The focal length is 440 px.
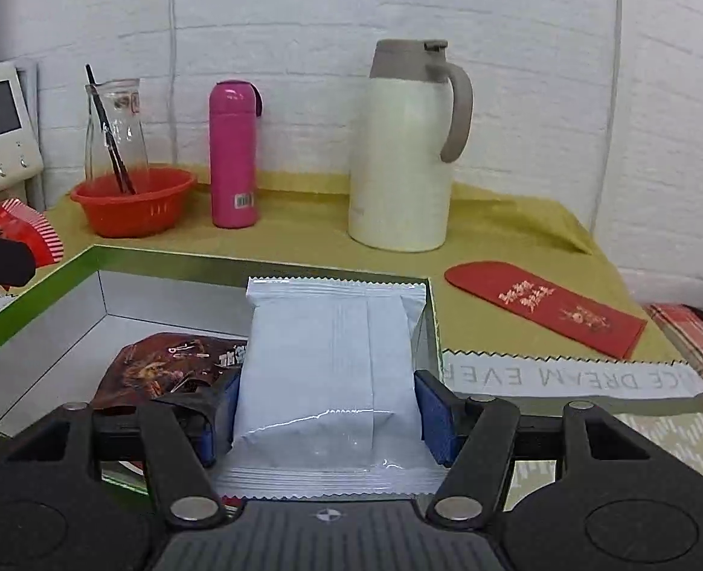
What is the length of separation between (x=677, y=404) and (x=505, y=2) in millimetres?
542

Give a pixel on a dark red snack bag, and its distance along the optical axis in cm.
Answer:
(159,364), 29.1 cm

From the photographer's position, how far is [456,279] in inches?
19.09

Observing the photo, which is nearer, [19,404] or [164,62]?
[19,404]

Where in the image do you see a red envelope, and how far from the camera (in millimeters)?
[546,307], 432 millimeters

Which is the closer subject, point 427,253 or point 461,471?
point 461,471

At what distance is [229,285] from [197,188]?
15.24 inches

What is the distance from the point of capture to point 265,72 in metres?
0.593

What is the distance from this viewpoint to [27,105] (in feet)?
2.004

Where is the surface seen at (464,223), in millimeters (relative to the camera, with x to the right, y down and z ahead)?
(163, -89, 632)

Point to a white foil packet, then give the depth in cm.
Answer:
[334,358], 14.2 cm

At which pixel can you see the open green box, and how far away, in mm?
(2, 322), 235 mm

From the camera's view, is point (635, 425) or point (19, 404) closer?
point (19, 404)

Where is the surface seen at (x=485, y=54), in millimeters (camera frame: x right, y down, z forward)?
(191, -321, 553)

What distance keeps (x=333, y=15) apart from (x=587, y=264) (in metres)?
0.490

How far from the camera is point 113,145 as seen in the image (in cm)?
52.5

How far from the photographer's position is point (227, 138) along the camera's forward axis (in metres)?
0.553

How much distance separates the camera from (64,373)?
11.36 inches

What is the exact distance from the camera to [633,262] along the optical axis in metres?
0.651

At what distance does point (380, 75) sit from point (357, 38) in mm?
111

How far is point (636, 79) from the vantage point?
1.733 feet
